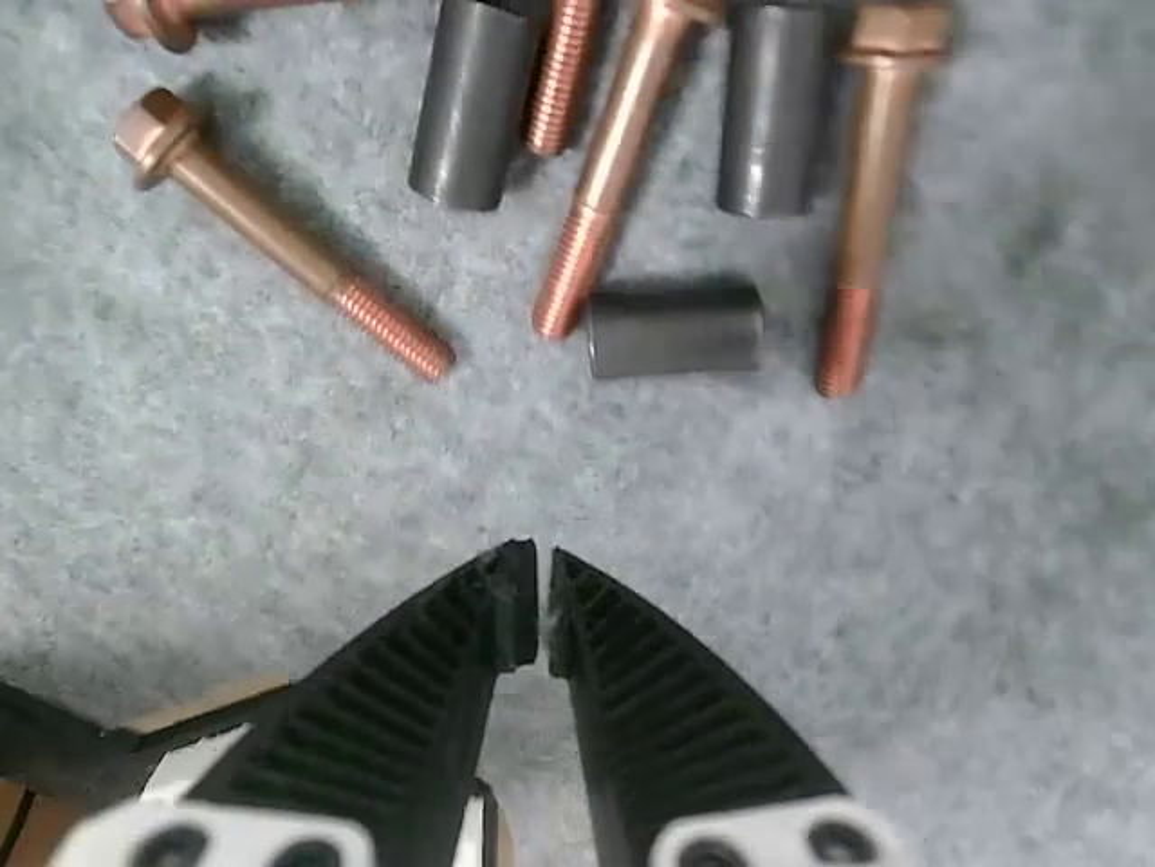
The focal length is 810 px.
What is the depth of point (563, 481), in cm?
19.5
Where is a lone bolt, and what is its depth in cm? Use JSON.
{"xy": [273, 224], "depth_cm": 15.9}
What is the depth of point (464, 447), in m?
0.19
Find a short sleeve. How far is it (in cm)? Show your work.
Location: (677, 329)
Endpoints: (589, 330), (764, 321)
Size in the image = √((764 - 589)² + (330 - 321)²) = 175 px
Physical size ≈ 3.5 cm
Distance from the camera = focal length · physical size / size in the image = 810 · 3.5 / 175 = 16.2 cm
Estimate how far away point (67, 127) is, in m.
0.16
